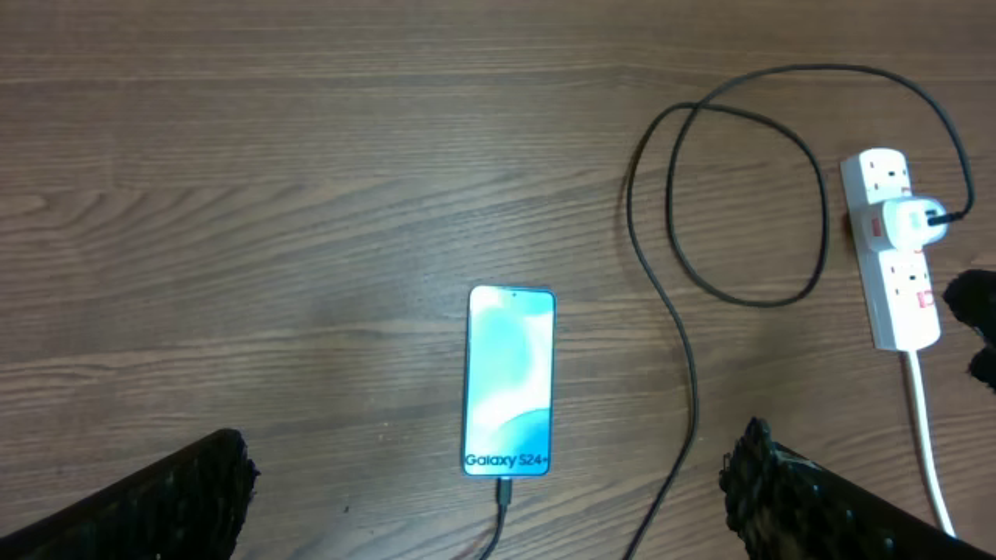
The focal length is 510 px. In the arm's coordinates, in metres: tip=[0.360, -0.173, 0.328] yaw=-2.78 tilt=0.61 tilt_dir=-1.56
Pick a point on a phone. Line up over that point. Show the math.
Phone: pixel (514, 311)
Going straight down, the gripper lands at: (403, 366)
Error right in the picture ≈ 0.092 m
Error up in the picture ≈ 0.046 m
Picture right, in the arm's axes = (cos(yaw), sin(yaw)) = (cos(-2.78), sin(-2.78)) = (-0.935, -0.354)
Picture up, in the arm's axes = (-sin(yaw), cos(yaw)) = (0.354, -0.935)
Move = error right · picture right + error up · picture up = 0.092 · (-0.935, -0.354) + 0.046 · (0.354, -0.935) = (-0.070, -0.076) m
Target = tip + move = (0.360, -0.173) + (-0.070, -0.076) = (0.290, -0.249) m
Length of the move = √((-0.070)² + (-0.076)²) = 0.103 m
Lined up to begin with (within 0.02 m)? 0.103 ≥ 0.02, so no
